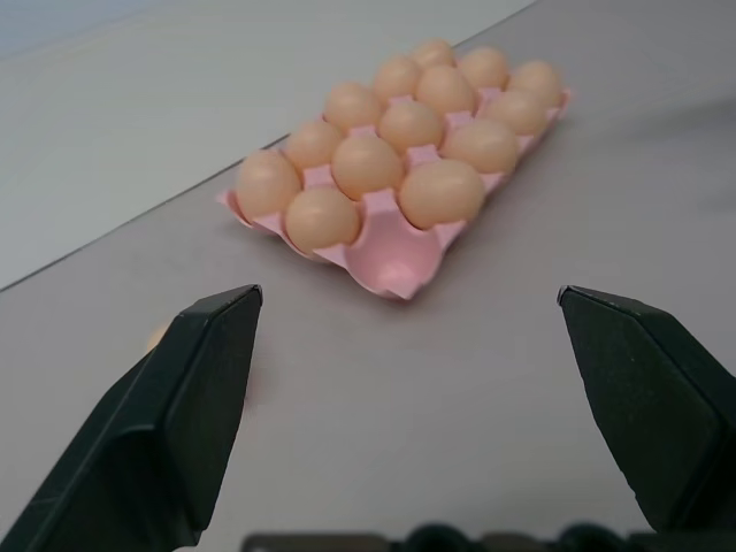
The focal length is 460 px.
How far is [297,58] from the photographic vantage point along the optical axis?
435 millimetres

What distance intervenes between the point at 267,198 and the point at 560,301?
18.2 centimetres

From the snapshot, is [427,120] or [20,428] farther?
[427,120]

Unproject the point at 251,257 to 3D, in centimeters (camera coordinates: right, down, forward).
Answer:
(-6.8, -1.2, 26.4)

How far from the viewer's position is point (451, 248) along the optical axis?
26.0 centimetres

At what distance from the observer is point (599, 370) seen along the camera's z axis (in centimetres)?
8.8

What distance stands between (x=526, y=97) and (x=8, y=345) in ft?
1.07

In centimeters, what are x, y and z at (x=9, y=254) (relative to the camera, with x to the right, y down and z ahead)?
(-22.4, -1.5, 27.9)

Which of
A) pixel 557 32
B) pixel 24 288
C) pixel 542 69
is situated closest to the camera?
pixel 24 288

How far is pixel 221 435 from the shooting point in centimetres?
7.6

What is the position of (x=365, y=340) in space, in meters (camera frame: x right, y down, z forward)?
(-0.002, 0.031, 0.221)

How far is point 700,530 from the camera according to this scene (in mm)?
63

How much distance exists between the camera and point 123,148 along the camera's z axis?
1.147 feet

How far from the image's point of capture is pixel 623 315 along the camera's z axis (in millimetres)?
80

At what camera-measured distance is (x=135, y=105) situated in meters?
0.40

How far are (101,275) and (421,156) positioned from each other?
0.652 feet

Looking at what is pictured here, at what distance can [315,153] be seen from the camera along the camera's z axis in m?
0.26

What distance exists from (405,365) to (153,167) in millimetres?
244

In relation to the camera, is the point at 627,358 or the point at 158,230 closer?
the point at 627,358

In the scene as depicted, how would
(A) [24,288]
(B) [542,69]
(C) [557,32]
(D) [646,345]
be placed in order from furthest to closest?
1. (C) [557,32]
2. (B) [542,69]
3. (A) [24,288]
4. (D) [646,345]

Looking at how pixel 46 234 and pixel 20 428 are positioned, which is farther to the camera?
pixel 46 234

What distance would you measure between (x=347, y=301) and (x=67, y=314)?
154mm

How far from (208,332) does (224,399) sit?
1.3 centimetres
